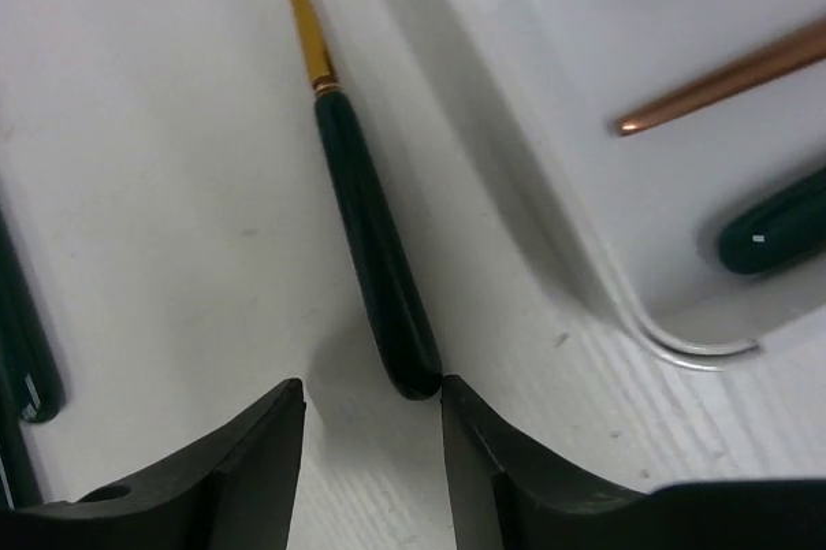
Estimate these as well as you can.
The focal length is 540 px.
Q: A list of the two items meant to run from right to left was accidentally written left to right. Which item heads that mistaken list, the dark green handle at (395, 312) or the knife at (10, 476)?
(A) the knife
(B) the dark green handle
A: A
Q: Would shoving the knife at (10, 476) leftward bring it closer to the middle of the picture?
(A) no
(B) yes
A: A
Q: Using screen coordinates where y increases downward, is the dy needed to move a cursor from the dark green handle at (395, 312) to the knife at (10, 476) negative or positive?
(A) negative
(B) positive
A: B
